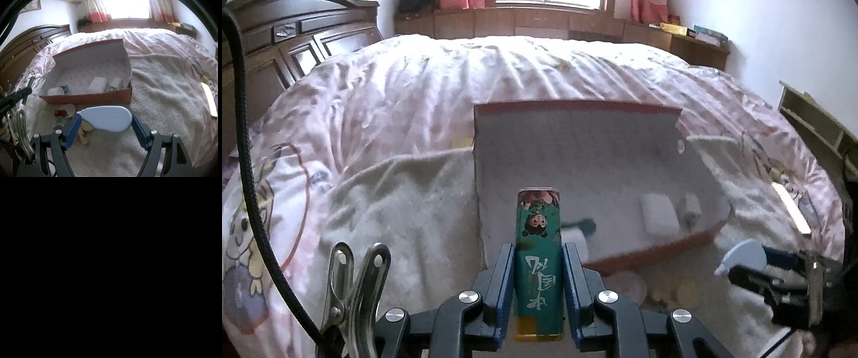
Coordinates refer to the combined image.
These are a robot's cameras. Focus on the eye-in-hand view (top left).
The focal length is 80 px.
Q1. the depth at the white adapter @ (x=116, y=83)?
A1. 7.6 inches

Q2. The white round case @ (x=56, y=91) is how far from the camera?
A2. 8.2 inches

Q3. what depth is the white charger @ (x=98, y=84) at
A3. 8.3 inches

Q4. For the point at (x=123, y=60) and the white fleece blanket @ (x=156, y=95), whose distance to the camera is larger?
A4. the point at (x=123, y=60)

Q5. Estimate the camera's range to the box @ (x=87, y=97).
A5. 6.9 inches

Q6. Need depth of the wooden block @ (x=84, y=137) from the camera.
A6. 6.3 inches

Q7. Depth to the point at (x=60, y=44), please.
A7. 27.2 inches

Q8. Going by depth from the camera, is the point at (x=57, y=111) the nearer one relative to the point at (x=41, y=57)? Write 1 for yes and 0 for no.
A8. 1

